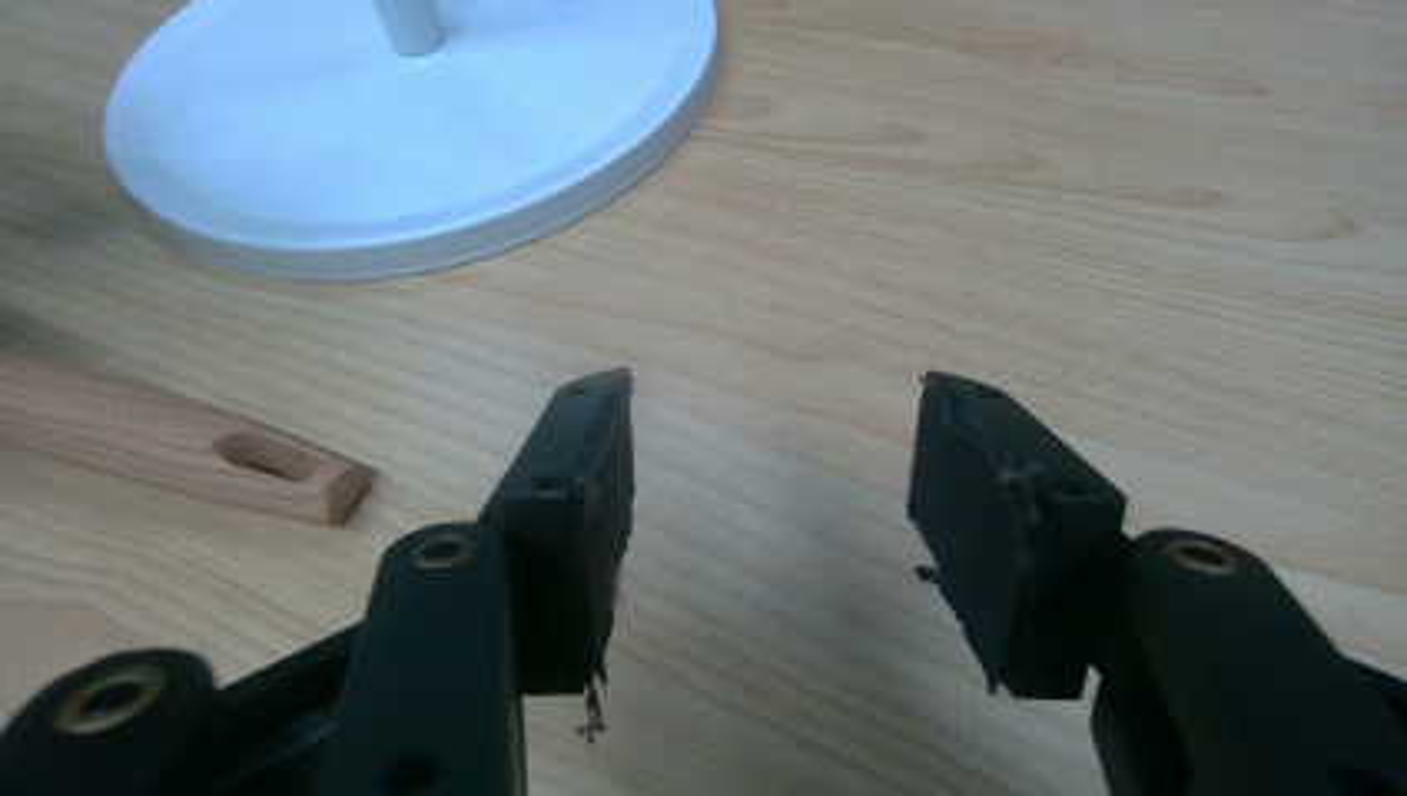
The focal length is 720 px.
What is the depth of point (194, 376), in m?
0.189
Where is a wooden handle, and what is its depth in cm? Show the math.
Pixel: (111, 422)
Edge pixels: (165, 485), (189, 403)
Size in the image = sqrt((189 - 165)^2 + (485 - 403)^2) = 85 px
Real size: about 1.9 cm
Depth = focal length * real size / size in the image = 720 * 1.9 / 85 = 16.1 cm
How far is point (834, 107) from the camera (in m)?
0.237
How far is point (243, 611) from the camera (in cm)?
15.2
